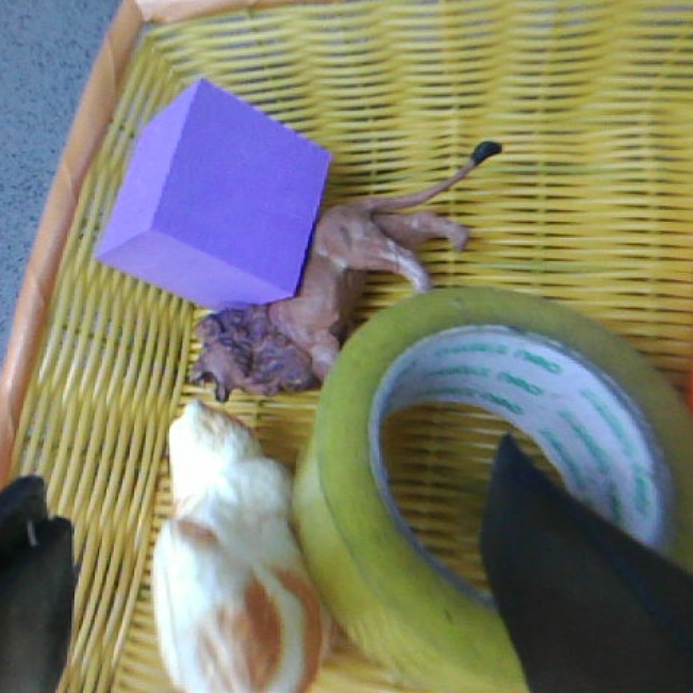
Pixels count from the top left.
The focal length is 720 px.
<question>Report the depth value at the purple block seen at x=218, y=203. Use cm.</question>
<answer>24.5</answer>
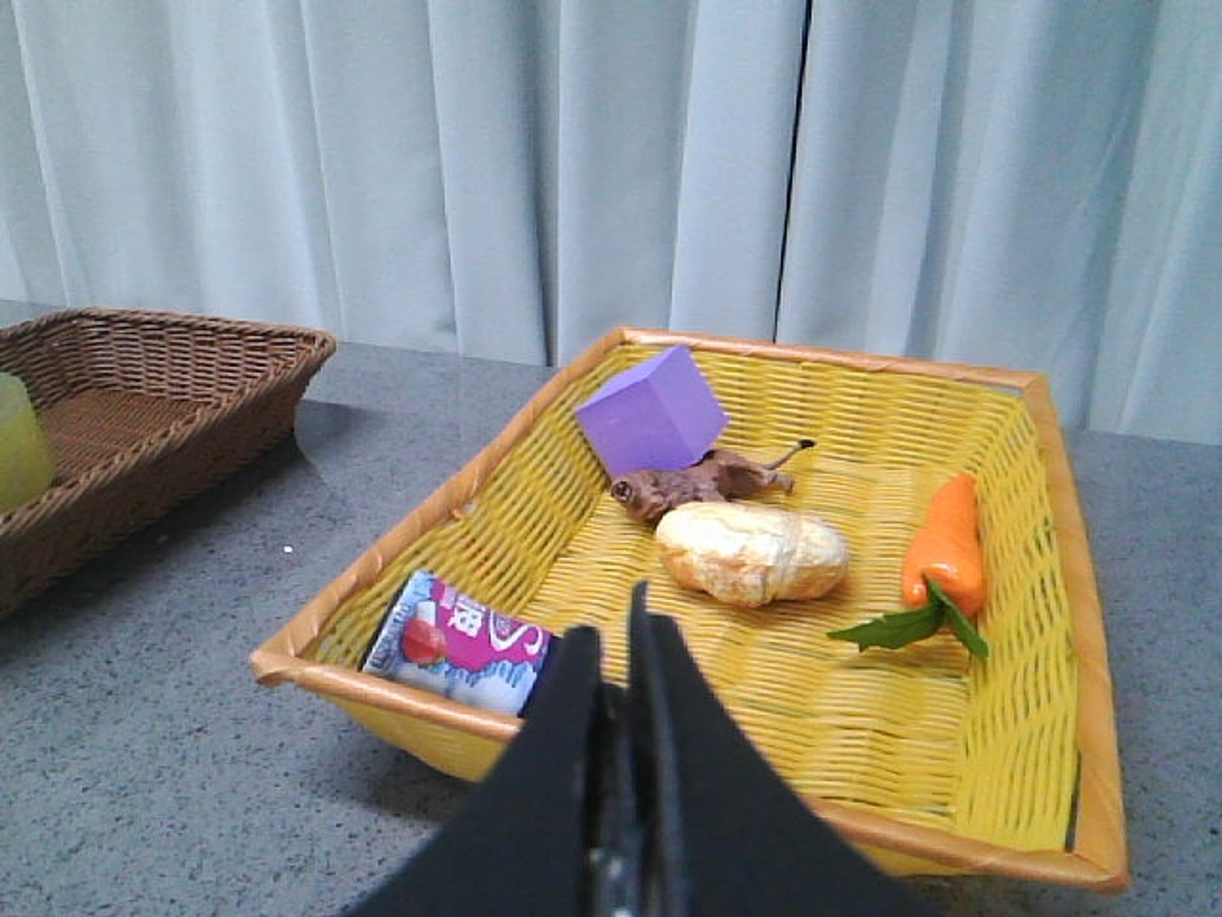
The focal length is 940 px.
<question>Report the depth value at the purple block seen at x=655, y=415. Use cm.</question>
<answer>53.9</answer>
